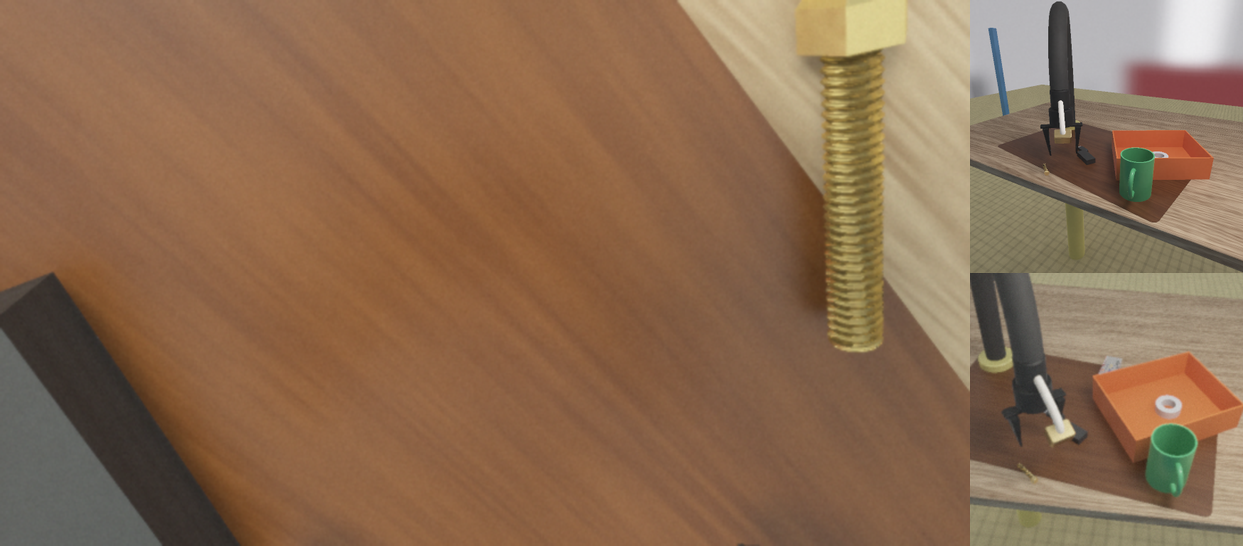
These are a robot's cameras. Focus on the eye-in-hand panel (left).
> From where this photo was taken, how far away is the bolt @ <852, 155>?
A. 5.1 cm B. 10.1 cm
B
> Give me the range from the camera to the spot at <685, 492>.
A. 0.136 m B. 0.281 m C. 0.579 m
A
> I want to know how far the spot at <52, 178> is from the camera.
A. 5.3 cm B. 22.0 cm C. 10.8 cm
C
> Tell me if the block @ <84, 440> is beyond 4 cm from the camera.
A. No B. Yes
B
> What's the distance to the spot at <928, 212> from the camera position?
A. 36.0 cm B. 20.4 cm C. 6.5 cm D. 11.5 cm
D
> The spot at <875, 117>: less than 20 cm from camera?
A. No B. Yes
B
